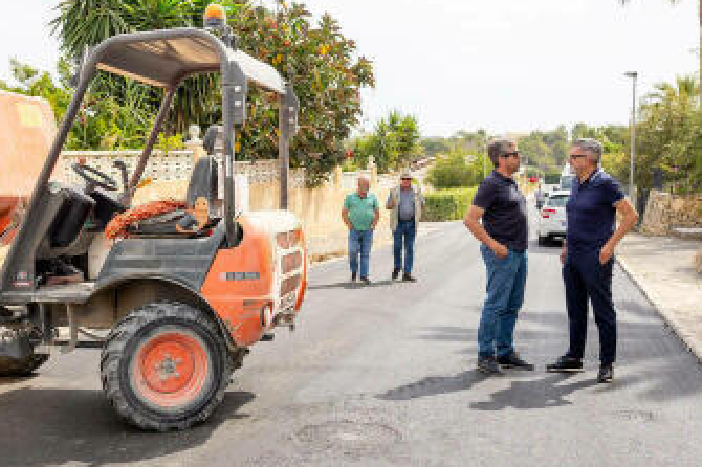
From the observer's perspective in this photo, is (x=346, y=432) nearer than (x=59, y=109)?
Yes

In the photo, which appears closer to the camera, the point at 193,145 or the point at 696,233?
the point at 193,145

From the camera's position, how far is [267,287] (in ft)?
18.3

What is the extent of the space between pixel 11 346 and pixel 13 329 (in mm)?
127

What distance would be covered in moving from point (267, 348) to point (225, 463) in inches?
140

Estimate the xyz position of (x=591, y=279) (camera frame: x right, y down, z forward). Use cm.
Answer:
(197, 38, 706)

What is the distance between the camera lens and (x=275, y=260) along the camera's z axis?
5.76 m

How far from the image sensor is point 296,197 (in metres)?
22.4

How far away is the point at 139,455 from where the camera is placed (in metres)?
5.11

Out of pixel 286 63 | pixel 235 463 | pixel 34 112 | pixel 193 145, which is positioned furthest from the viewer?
pixel 286 63

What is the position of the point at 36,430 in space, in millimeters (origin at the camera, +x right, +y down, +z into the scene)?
(-2142, 1341, 5633)

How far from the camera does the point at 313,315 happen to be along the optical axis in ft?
35.5

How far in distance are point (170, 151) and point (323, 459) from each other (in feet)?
36.0

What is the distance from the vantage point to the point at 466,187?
54040 mm

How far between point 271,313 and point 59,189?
1.75 meters

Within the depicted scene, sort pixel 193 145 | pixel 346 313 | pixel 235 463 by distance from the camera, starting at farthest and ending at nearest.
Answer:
pixel 193 145, pixel 346 313, pixel 235 463

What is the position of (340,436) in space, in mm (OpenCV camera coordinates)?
(-73, 1329, 5525)

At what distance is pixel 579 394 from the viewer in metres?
6.68

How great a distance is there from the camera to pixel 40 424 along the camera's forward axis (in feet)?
19.0

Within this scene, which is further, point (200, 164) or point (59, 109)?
point (59, 109)

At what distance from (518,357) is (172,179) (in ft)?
29.5

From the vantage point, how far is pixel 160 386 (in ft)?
18.4

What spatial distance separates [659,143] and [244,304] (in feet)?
93.9
